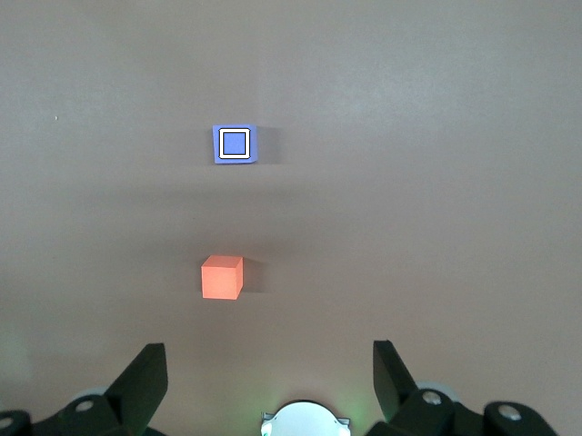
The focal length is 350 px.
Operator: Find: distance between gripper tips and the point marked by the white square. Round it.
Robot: 44 centimetres
